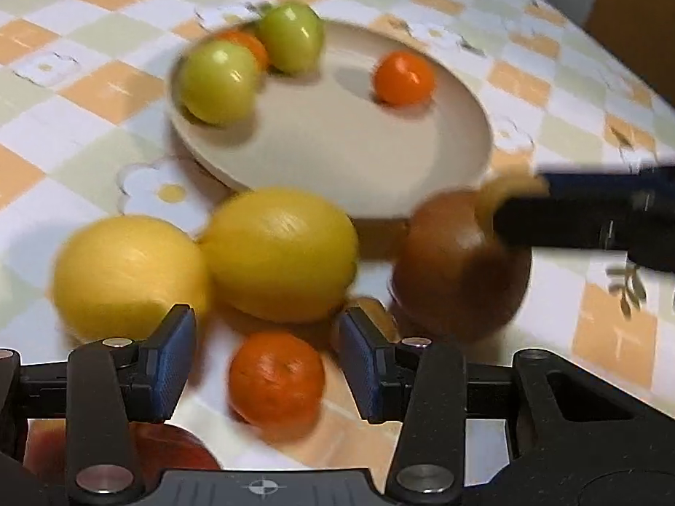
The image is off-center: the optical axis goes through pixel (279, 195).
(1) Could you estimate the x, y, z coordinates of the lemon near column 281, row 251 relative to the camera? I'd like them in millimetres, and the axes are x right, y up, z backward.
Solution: (6, -23, -205)
